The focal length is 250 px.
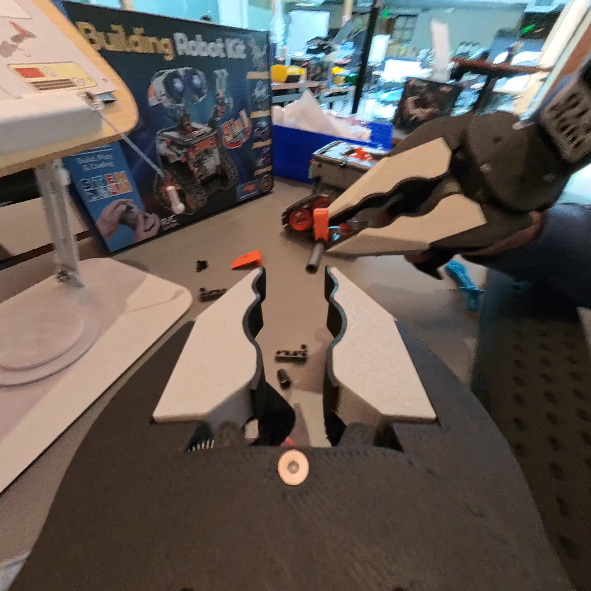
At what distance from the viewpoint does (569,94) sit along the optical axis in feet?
0.453

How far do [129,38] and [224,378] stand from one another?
0.366 m

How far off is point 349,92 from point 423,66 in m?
1.832

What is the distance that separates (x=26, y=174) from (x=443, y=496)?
1574mm

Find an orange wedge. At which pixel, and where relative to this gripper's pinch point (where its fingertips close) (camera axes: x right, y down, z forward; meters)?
(247,259), offset (-0.064, -0.033, 0.177)

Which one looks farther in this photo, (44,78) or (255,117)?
(255,117)

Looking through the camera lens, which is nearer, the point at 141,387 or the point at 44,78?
the point at 141,387

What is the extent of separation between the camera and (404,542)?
0.132ft

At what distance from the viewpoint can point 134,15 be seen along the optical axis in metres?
0.247

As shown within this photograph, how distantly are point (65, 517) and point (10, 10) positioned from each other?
298 millimetres

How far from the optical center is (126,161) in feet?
0.957

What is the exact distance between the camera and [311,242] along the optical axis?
389 mm

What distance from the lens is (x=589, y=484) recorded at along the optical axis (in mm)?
168

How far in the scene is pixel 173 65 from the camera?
288 millimetres

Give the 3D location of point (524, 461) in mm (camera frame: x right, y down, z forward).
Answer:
(161, 117, 175)

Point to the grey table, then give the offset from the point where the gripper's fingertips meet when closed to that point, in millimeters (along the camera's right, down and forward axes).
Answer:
(262, 223), offset (-57, -107, 268)

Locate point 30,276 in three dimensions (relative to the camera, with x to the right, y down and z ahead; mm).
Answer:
(-310, -22, 289)

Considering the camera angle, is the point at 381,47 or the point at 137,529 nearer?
the point at 137,529

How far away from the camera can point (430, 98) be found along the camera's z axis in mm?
1376
